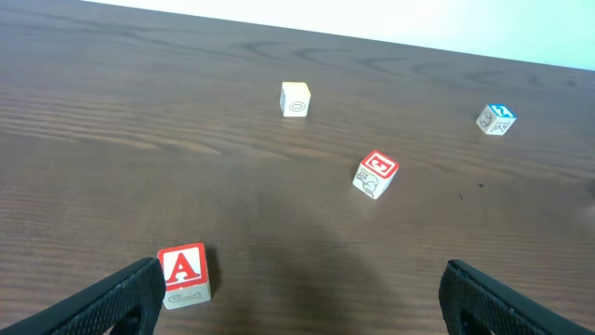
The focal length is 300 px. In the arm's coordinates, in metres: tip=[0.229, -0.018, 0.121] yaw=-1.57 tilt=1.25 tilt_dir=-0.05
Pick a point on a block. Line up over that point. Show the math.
Block: at (183, 274)
Where the gripper would land: below the picture
Gap right in the picture ≈ -0.058 m
Gap up in the picture ≈ 0.044 m
Picture right, in the arm's axes = (cos(yaw), sin(yaw)) = (cos(-1.57), sin(-1.57)) = (0.001, -1.000)
Picture up, in the arm's axes = (-sin(yaw), cos(yaw)) = (1.000, 0.001)
Move = gap right × picture right + gap up × picture up = -0.058 × (0.001, -1.000) + 0.044 × (1.000, 0.001) = (0.044, 0.058) m
Goal = tip + move = (0.229, -0.018) + (0.044, 0.058) = (0.273, 0.040) m
Distance to move = √(0.044² + 0.058²) = 0.073 m
Already lined up (within 0.02 m)? 0.073 ≥ 0.02, so no
